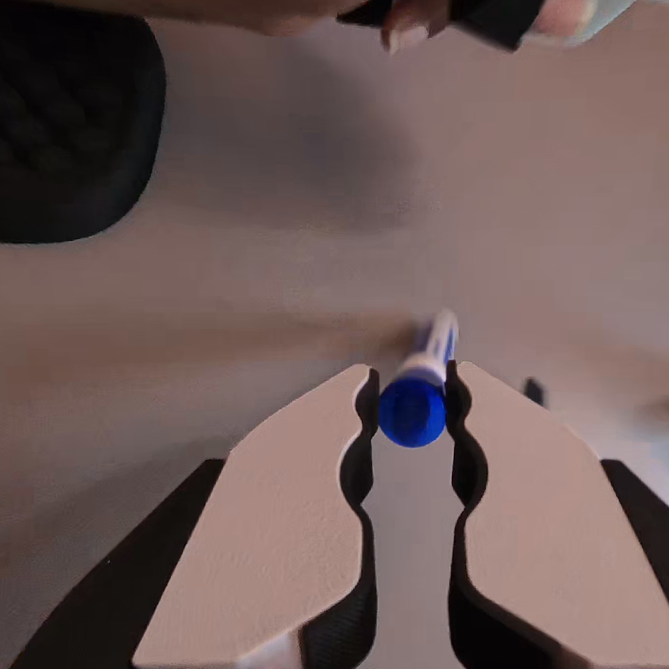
Who is nearer to the camera, pixel (124, 315) or pixel (651, 564)? Pixel (651, 564)
Which of these is closer to the viewer: pixel (516, 27) or pixel (67, 104)? Pixel (516, 27)
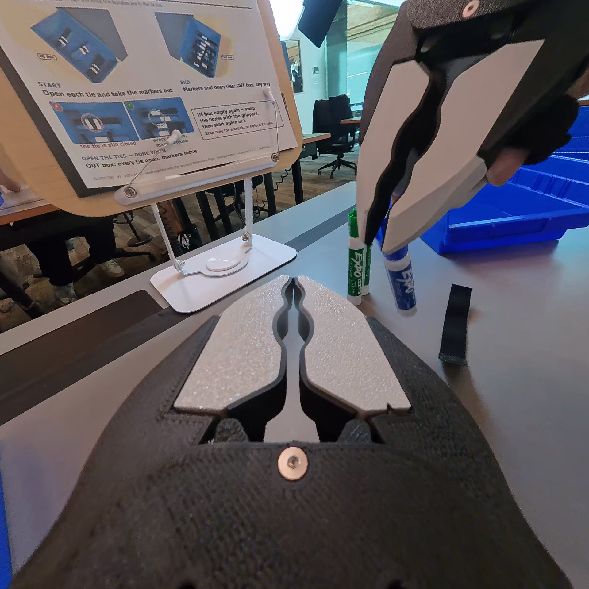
Who is nearer to the camera, pixel (254, 128) or pixel (530, 474)? Pixel (530, 474)
Which of these is closer to the viewer: pixel (14, 83) or pixel (328, 23)? Pixel (14, 83)
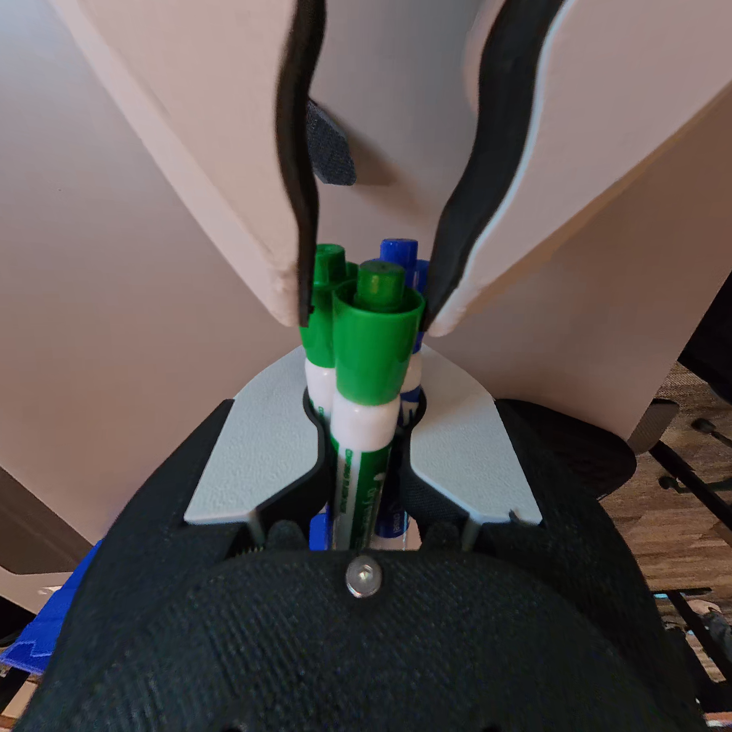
Who is nearer to the camera, pixel (718, 504) or pixel (644, 490)? Pixel (718, 504)
Which of these is closer to the viewer: pixel (668, 630) or pixel (709, 306)? Pixel (709, 306)
